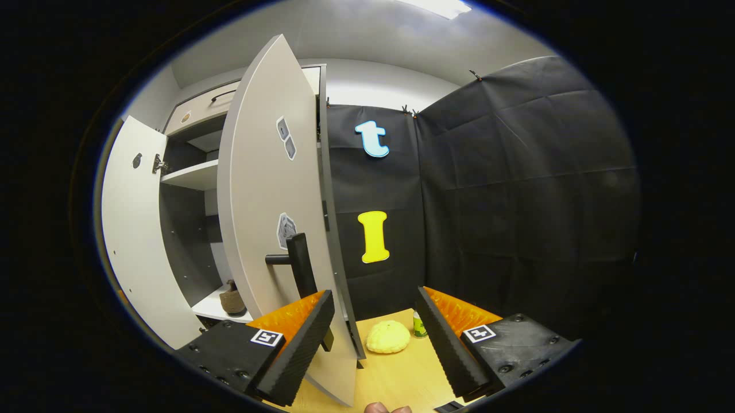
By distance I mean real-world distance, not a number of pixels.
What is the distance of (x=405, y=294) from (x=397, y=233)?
0.483 m

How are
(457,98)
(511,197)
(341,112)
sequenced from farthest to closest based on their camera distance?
(341,112) → (457,98) → (511,197)

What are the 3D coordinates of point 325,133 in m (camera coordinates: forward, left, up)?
(0.363, 0.094, 0.193)

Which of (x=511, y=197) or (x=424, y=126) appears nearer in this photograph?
(x=511, y=197)

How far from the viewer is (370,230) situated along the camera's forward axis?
41.01 inches

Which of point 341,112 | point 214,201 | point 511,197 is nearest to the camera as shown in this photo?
point 214,201

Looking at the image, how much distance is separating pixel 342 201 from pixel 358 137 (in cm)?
45.9

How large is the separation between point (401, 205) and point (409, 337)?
82.8 centimetres

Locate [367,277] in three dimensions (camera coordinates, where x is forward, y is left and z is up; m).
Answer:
(1.018, 0.009, -0.442)

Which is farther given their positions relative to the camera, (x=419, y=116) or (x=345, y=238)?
(x=419, y=116)

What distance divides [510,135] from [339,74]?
4.290ft

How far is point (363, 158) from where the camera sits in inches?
41.49

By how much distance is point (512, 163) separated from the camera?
1.927 ft

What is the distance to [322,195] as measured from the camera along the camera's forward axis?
35.6cm

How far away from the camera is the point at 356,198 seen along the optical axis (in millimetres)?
1028

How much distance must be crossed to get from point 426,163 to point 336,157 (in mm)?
572

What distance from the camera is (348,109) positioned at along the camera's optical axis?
1049 mm

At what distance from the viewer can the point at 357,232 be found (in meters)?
1.019

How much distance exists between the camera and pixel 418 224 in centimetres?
114.3

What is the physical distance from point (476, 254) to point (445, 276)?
0.993 ft

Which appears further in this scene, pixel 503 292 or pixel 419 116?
pixel 419 116

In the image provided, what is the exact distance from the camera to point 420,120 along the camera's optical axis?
3.739 feet

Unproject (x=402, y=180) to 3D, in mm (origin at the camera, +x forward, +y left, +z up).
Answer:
(1125, -210, 218)
